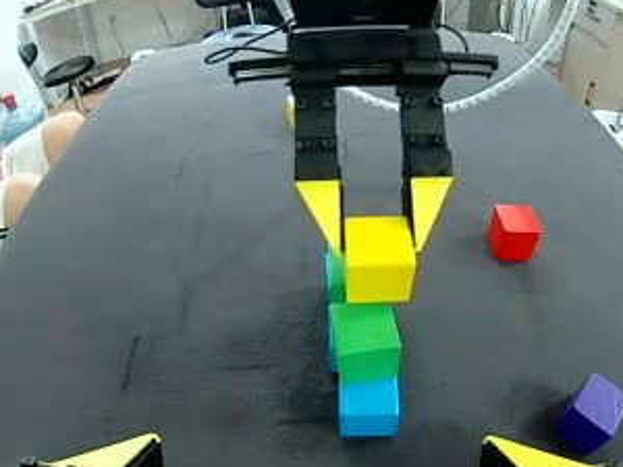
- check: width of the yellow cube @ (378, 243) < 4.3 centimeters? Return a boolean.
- True
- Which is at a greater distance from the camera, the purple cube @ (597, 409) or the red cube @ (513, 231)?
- The red cube
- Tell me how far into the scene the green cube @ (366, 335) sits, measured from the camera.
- 20.4 centimeters
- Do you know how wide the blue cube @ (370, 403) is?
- 3.0 centimeters
